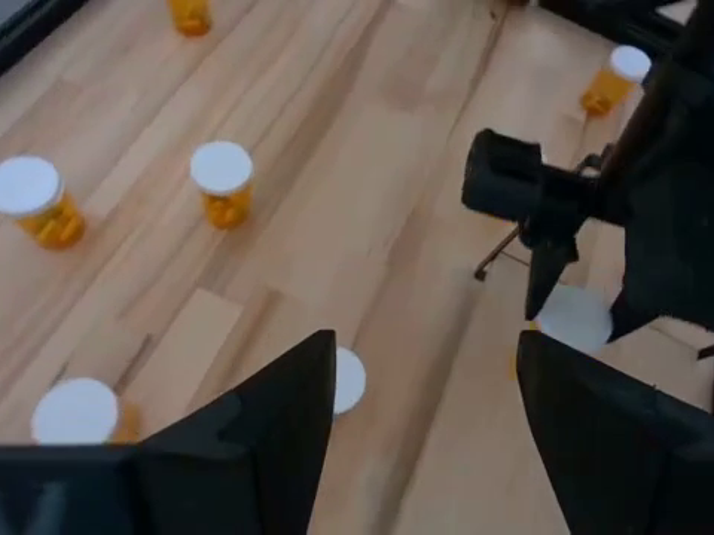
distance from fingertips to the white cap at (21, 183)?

Something like 35.1 centimetres.

